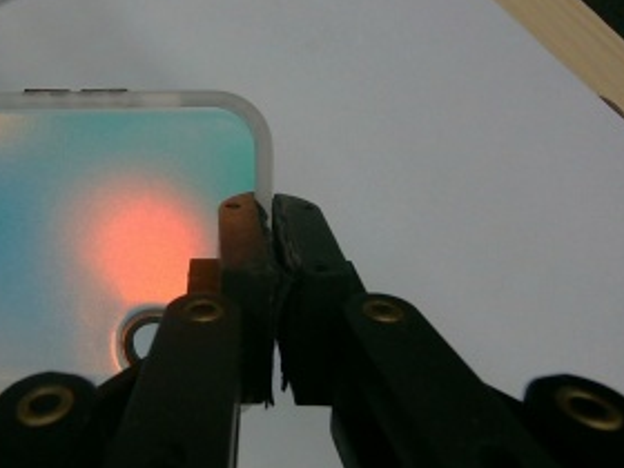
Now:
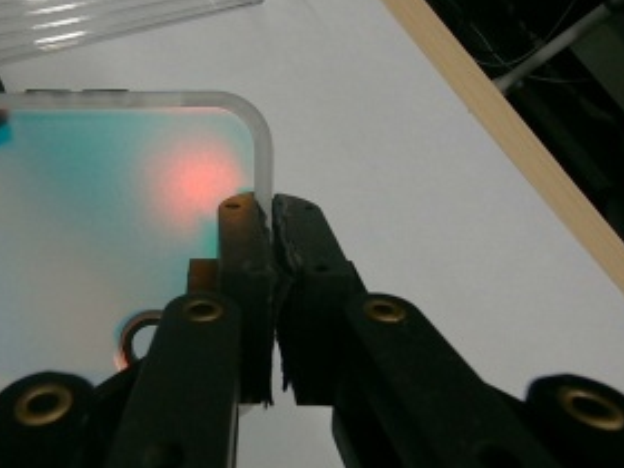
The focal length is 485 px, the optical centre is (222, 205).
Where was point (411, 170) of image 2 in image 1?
[391, 60]
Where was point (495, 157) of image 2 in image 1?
[502, 24]
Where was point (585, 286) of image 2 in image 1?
[615, 155]
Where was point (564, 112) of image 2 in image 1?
out of view
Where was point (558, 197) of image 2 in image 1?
[592, 56]
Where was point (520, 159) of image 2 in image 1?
[542, 19]
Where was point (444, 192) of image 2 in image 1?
[433, 78]
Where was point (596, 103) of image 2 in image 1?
out of view
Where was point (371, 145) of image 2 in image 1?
[342, 42]
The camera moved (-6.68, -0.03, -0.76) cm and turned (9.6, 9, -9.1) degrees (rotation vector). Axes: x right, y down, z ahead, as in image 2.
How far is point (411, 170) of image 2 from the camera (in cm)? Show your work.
In image 1: (391, 60)
Lens distortion: small
With the camera's turn undone = (391, 60) rotated by (-9.6, -9, 9.1) degrees = (319, 169)
Disparity in x = 319 - 411 = -92 px
Pixels from centre = 319 - 222 = 97 px
Depth = (focal length · move right - pixels from centre · move ahead) / disparity = (485 · (-6.68) - 97 · (-0.76)) / (-92) = (-3239.8 - (-73.72)) / (-92) = -3166.08 / (-92) = 34.4 cm
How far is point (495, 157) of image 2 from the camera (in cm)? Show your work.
In image 1: (502, 24)
Lens distortion: small
With the camera's turn undone = (502, 24) rotated by (-9.6, -9, 9.1) degrees = (416, 156)
Disparity in x = 416 - 495 = -79 px
Pixels from centre = 416 - 222 = 194 px
Depth = (focal length · move right - pixels from centre · move ahead) / disparity = (485 · (-6.68) - 194 · (-0.76)) / (-79) = (-3239.8 - (-147.44)) / (-79) = -3092.36 / (-79) = 39.1 cm
